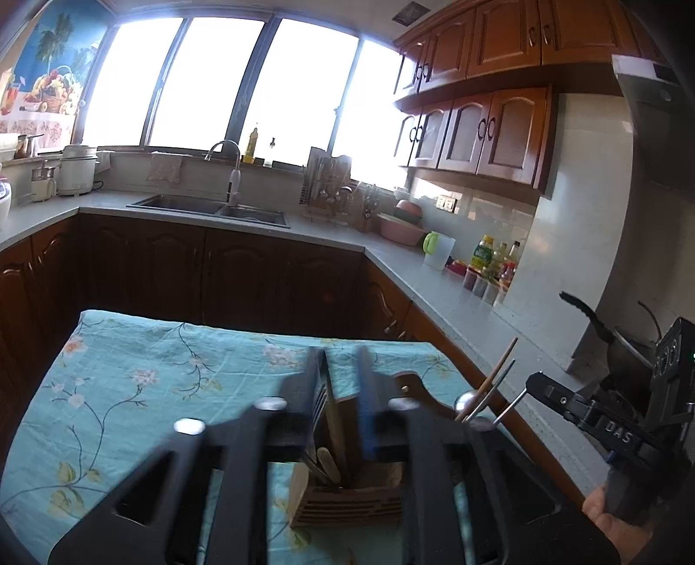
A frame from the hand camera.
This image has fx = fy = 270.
please estimate depth for the cloth at pixel <130, 391> Answer: 27.2 cm
Judge whether pixel <359, 216> lies more than 110 cm away from the camera. Write 1 for yes and 0 for no. Answer: 1
What's the depth of the dark wooden board at pixel <417, 387> in this frame? Answer: 20.4 cm
Pixel <304, 329> and the wooden utensil holder at pixel <347, 500>: which of them is farther from the lens? Answer: pixel <304, 329>
How much farther into the scene does pixel <347, 221> lie than pixel <271, 297>? Answer: 34.5 cm
So which is further, pixel <507, 230> or pixel <392, 170>? Answer: pixel <392, 170>
